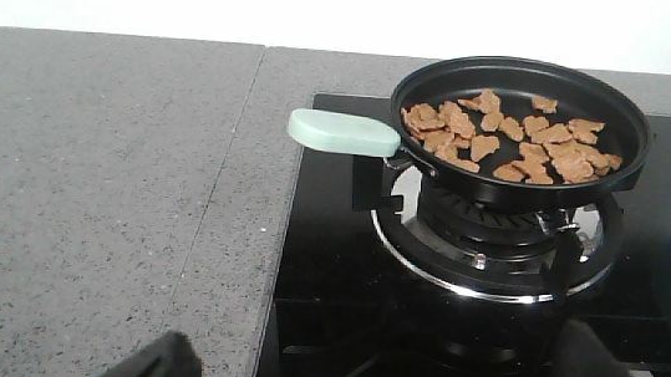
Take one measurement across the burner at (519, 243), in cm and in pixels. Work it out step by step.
Real span ≈ 16.3 cm
Edges: (373, 222), (612, 257)
Span in pixels = √((612 - 373)² + (257 - 222)²) = 242 px
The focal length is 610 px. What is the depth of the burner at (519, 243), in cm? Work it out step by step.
Distance from the camera = focal length × real span / span in pixels = 610 × 16.3 / 242 = 41.1 cm
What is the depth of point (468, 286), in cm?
38.3
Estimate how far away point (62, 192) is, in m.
0.445
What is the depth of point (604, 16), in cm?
62.9
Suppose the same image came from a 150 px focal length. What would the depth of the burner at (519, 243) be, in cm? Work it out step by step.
Distance from the camera = focal length × real span / span in pixels = 150 × 16.3 / 242 = 10.1 cm
